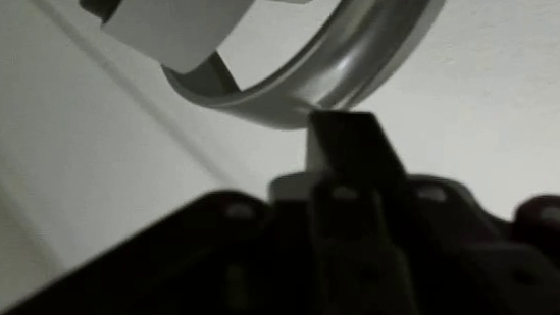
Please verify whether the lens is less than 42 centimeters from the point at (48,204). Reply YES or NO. NO
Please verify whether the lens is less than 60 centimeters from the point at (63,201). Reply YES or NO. NO
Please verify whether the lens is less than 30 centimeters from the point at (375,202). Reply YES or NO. YES
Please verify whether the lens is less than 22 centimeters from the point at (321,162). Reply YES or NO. YES
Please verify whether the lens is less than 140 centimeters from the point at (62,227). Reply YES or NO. YES
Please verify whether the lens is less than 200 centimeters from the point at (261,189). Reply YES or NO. YES
